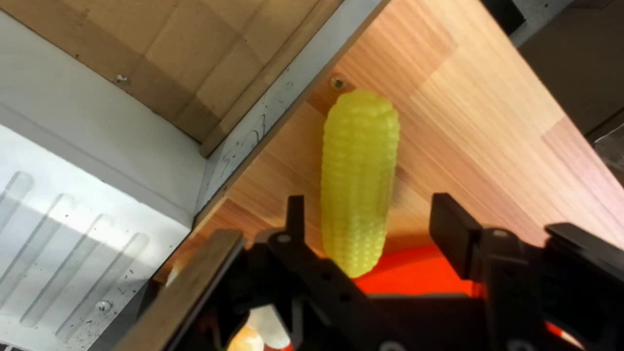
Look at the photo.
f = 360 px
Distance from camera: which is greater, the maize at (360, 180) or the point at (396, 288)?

The point at (396, 288).

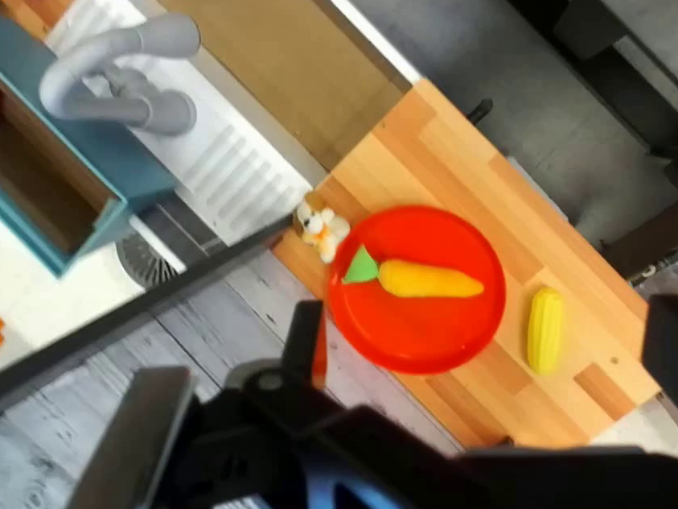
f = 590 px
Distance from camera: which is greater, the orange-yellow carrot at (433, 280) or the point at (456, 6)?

The point at (456, 6).

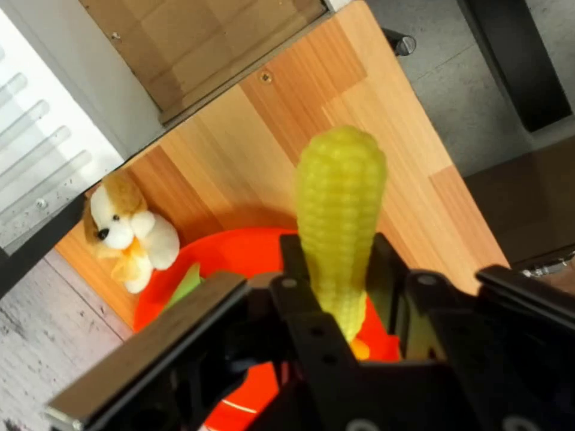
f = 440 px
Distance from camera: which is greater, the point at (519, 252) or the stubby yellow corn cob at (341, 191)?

The point at (519, 252).

